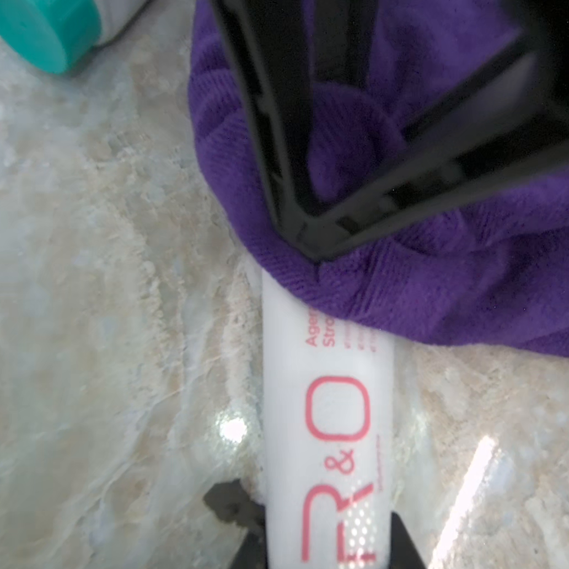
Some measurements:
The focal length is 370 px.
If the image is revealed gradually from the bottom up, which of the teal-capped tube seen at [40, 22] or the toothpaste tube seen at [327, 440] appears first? the toothpaste tube
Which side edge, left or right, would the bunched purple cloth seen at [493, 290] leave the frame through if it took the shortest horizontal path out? right
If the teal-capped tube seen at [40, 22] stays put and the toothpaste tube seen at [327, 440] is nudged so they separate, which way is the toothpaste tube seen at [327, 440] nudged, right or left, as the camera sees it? right
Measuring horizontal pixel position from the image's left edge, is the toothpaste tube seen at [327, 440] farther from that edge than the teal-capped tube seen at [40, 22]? yes
